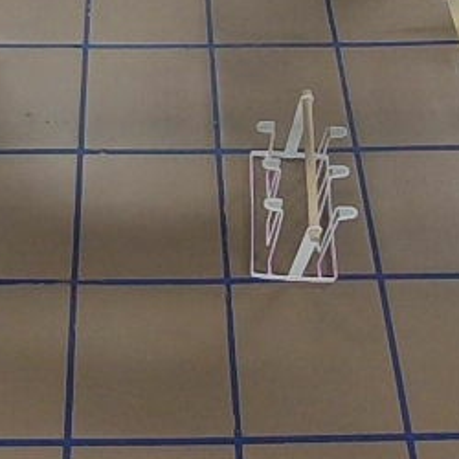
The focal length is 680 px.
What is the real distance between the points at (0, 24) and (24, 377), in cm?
69.0
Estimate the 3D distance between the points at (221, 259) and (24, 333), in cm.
32.6
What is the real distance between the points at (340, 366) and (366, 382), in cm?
4.1
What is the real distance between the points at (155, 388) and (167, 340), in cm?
7.4
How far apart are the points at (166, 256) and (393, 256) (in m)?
0.363
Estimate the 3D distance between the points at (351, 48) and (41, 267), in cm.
71.5
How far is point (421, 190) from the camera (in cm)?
114.1
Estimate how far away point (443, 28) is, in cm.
131.3
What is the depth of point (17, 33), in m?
1.315
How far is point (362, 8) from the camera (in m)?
1.343
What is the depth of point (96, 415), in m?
0.961
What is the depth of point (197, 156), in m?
1.178
